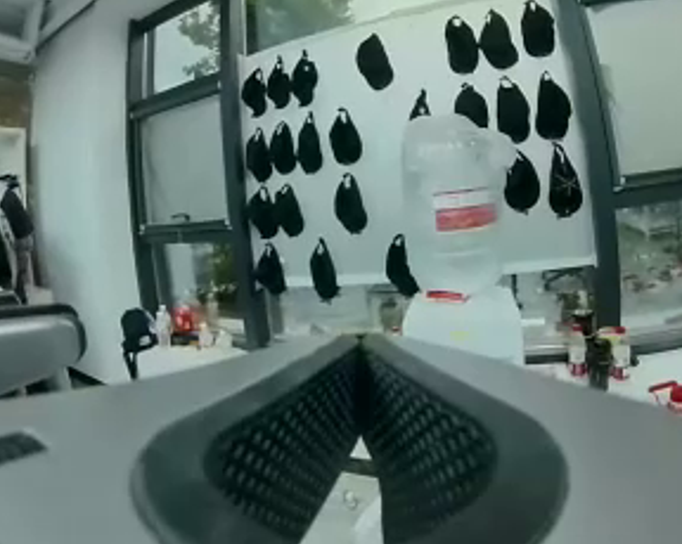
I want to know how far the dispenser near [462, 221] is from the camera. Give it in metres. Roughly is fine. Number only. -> 0.9
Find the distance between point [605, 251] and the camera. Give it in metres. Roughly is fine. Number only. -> 1.2
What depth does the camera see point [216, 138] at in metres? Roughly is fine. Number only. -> 1.8
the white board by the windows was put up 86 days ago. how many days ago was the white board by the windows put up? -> it was put up 86 days ago.
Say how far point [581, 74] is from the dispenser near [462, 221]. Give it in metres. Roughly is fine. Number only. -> 0.9
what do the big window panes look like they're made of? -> they look like they're made of glass.
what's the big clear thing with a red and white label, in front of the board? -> a large water jug
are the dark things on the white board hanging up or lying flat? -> hanging up
